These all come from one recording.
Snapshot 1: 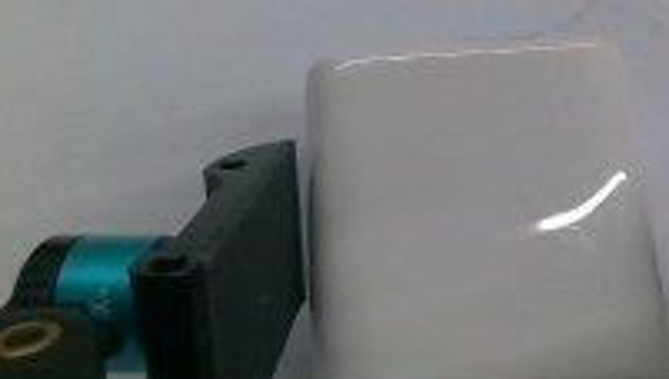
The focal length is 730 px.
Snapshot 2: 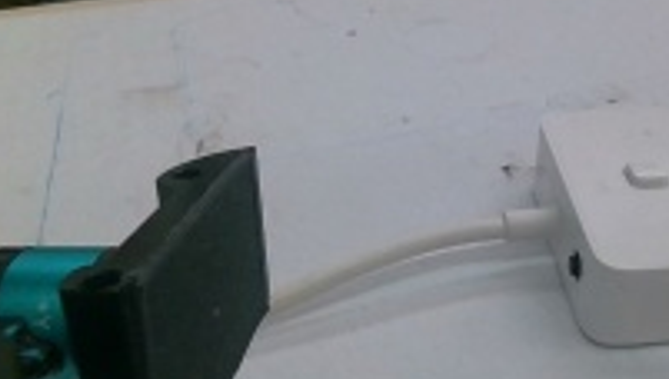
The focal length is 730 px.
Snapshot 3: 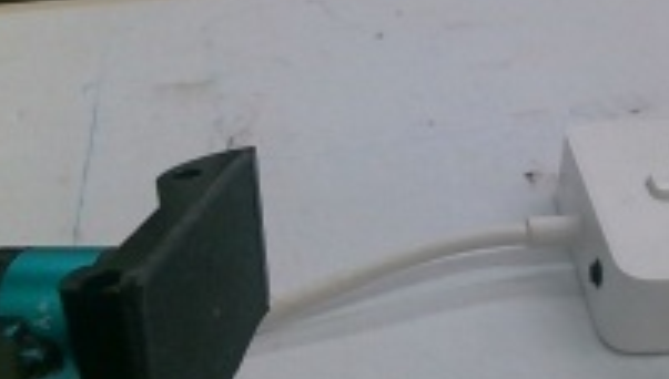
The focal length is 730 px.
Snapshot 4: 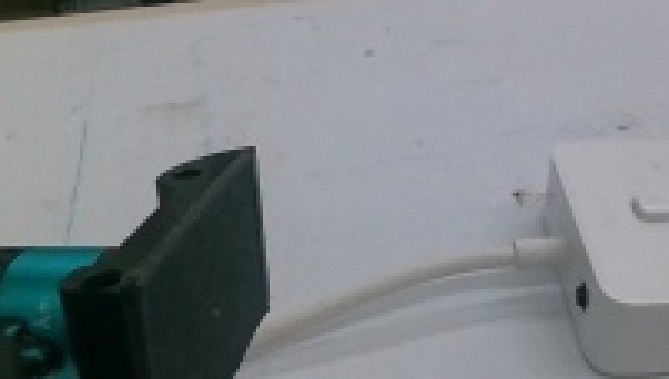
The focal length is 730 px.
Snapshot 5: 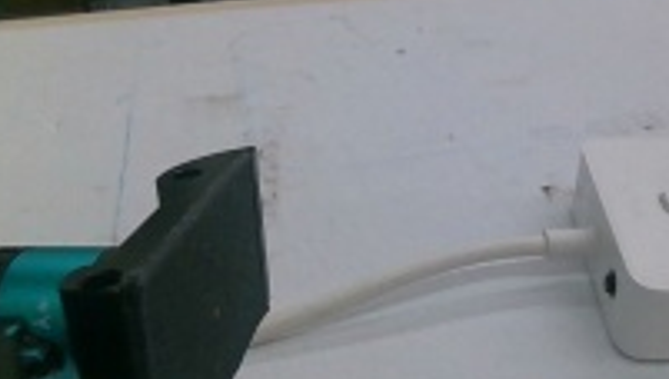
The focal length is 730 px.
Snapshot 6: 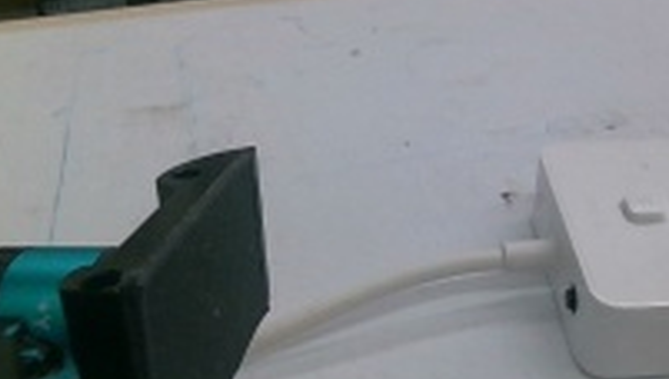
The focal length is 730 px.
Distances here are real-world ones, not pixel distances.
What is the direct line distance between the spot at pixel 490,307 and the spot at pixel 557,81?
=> roughly 0.170 m
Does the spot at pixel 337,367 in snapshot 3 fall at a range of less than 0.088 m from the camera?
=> no
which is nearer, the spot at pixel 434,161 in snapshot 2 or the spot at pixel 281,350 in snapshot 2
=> the spot at pixel 281,350 in snapshot 2
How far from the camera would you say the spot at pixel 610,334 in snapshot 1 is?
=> roughly 0.084 m
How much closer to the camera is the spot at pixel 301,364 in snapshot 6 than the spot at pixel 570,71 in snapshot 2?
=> 0.119 m
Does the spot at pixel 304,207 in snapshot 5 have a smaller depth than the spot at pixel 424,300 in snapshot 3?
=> no
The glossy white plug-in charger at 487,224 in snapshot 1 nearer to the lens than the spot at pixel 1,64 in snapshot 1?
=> yes
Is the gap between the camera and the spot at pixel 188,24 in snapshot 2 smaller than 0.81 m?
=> yes
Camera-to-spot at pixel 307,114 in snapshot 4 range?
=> roughly 0.353 m
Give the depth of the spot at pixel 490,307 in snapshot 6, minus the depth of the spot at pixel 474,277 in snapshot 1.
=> 0.148 m
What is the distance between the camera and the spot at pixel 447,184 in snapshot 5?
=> roughly 0.300 m
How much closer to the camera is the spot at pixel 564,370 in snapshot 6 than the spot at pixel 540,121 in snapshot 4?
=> 0.122 m
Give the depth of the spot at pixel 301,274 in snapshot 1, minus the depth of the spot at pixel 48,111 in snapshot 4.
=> -0.279 m
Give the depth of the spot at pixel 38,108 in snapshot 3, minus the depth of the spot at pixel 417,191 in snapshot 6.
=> 0.068 m
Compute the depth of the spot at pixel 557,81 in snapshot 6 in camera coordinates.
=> roughly 0.360 m
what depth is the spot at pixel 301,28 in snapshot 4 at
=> roughly 0.442 m
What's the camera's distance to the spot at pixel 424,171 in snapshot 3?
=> roughly 0.292 m
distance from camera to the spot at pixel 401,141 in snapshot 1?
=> roughly 0.086 m
